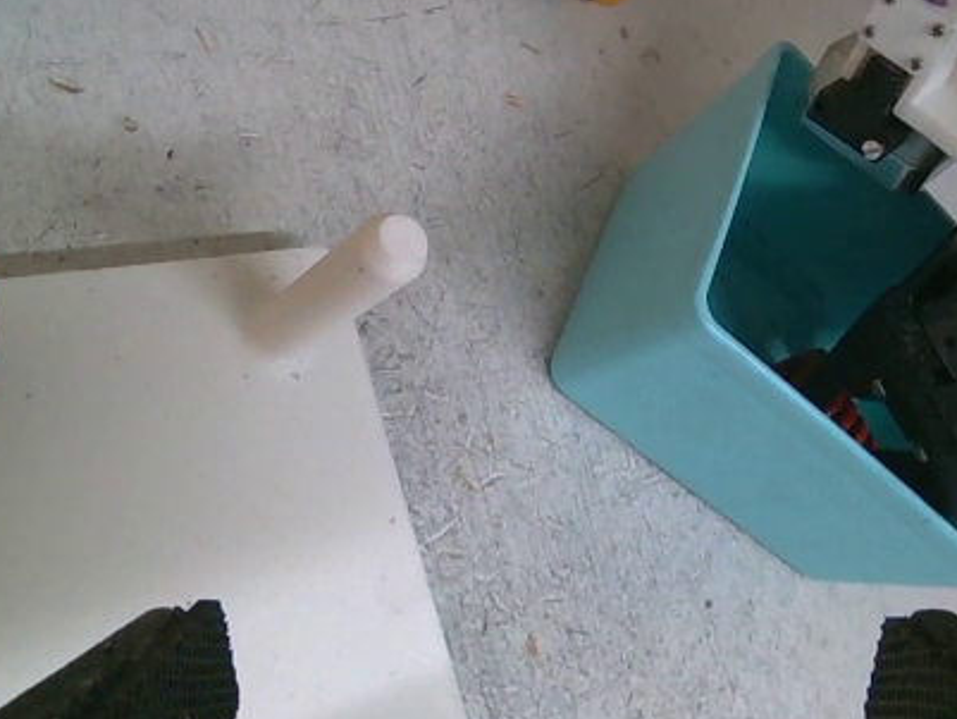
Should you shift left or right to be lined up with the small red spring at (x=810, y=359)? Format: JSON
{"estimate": "right"}
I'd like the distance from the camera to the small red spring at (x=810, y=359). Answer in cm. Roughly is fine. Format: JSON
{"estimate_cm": 29}
